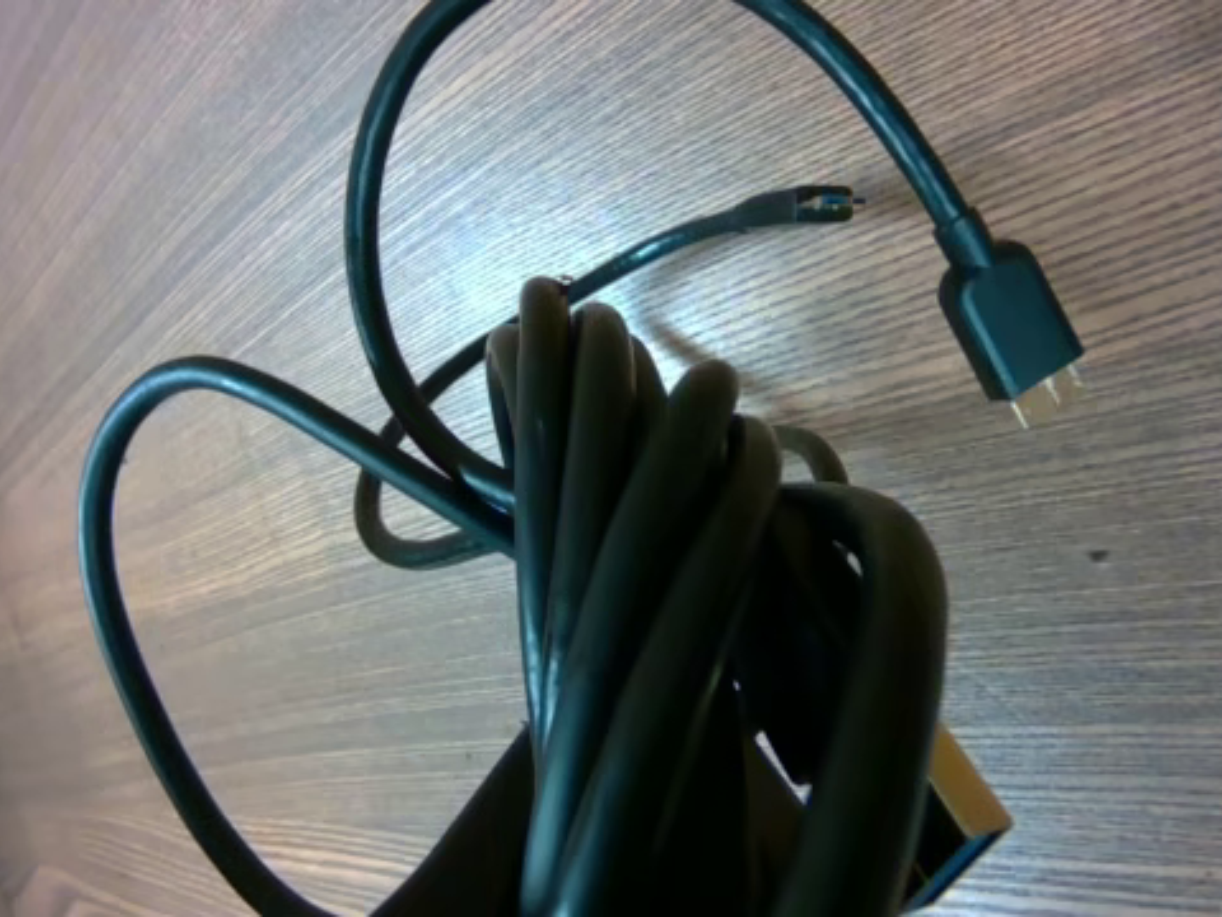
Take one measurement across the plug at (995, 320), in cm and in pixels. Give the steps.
Actual span: about 1.6 cm
Edges: (958, 340), (1051, 293)
Span in pixels = sqrt((1051 - 958)^2 + (340 - 293)^2) = 104 px
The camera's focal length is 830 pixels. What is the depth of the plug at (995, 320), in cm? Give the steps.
Distance from the camera = focal length * actual span / span in pixels = 830 * 1.6 / 104 = 12.8 cm
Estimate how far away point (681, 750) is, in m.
0.07
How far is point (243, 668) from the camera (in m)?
0.41
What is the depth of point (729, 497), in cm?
8.3
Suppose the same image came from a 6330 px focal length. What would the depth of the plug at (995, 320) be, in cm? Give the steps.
Distance from the camera = focal length * actual span / span in pixels = 6330 * 1.6 / 104 = 97.4 cm
